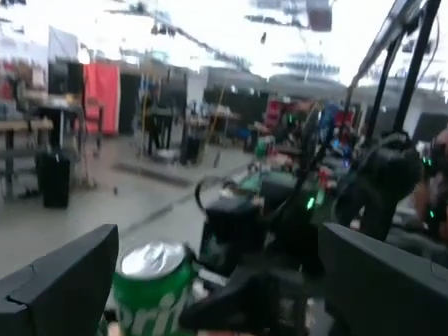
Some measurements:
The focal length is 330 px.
### Estimate the sideways and vertical offset of the green can at column 155, row 274 from the gripper's line of sight. (in cm)
3.7 centimetres to the left and 8.9 centimetres down

### What is the projected distance from the fingertips to the green can at column 155, row 274 along the approach direction, in cm?
~10.4 centimetres

